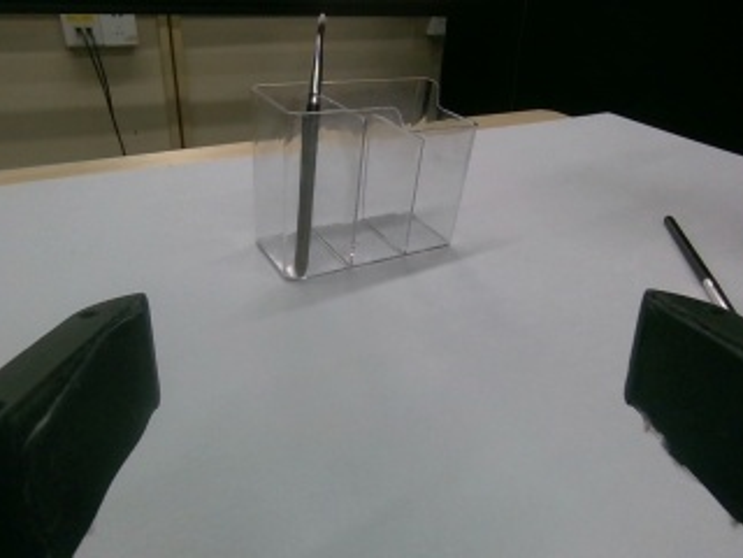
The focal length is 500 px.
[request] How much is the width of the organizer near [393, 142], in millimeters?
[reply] 132
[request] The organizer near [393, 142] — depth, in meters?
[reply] 0.282
